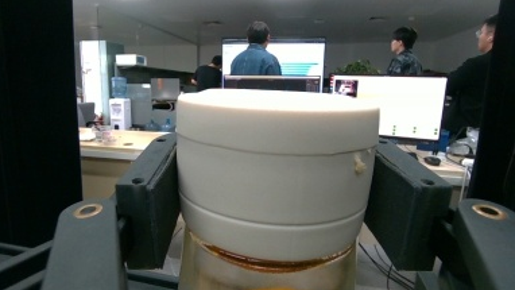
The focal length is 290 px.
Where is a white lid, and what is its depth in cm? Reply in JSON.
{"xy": [278, 166], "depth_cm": 6.1}
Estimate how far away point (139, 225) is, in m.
0.069
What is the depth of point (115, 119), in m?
4.988
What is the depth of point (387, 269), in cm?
171.1
